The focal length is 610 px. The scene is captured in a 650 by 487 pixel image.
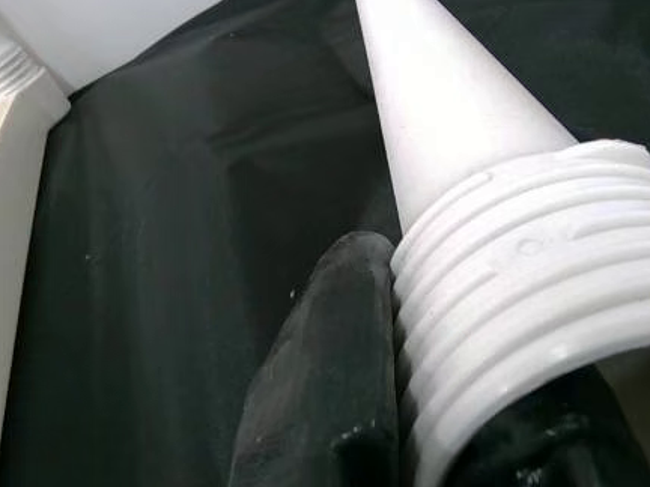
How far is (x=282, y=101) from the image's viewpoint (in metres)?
0.25

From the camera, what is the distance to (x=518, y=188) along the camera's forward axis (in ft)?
0.23

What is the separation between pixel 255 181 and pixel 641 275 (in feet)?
0.53

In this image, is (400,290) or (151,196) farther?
(151,196)

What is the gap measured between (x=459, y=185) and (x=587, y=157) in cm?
1.6

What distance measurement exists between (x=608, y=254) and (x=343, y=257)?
0.03m

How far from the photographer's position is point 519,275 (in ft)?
0.20

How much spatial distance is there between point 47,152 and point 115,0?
0.427ft

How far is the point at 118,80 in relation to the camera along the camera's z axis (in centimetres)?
41.9

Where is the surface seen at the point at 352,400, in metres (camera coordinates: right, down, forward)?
(0.003, 0.014, 0.056)

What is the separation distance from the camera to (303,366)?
0.204 feet

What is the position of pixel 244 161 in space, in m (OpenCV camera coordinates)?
(-0.028, -0.029, 0.216)

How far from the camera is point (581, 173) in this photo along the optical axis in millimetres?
68

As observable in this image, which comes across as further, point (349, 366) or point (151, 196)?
point (151, 196)

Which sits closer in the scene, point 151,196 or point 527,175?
point 527,175

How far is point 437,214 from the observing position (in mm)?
77

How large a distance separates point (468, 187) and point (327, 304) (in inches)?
0.94

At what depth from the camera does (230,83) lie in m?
0.28

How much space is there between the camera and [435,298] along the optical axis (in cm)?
6.7

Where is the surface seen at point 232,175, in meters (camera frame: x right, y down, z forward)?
(-0.032, -0.024, 0.212)

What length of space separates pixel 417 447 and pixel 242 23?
34.4cm
